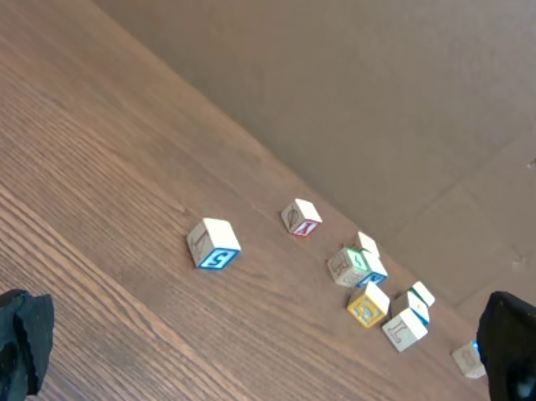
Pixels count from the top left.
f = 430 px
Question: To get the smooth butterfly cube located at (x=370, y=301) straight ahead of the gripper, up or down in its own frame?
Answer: down

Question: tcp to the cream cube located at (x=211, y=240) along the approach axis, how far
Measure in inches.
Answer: 8.4 in

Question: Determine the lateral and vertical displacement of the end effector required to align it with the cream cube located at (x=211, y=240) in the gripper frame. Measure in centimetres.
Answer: left: 3.1 cm, then down: 13.6 cm

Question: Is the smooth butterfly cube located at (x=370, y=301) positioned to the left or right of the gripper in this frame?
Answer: right

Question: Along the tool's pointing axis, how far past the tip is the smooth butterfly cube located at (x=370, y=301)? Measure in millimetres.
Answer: 267 mm

